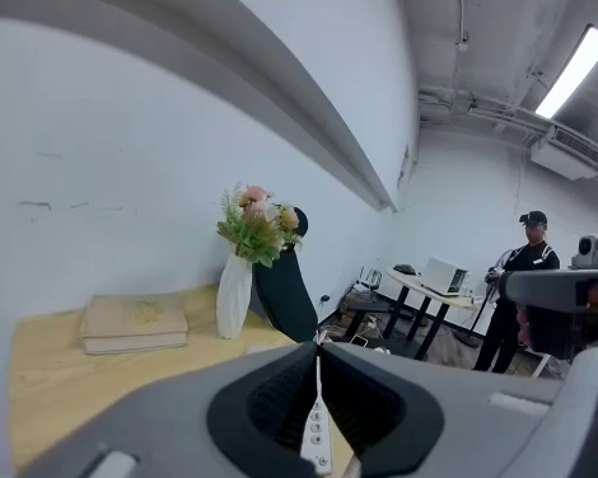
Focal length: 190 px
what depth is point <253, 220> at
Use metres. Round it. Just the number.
0.37

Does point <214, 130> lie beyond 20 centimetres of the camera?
yes

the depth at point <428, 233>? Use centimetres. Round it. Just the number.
291

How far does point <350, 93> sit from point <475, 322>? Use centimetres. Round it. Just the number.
350

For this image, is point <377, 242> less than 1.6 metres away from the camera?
no

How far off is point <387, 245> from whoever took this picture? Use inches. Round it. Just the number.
129

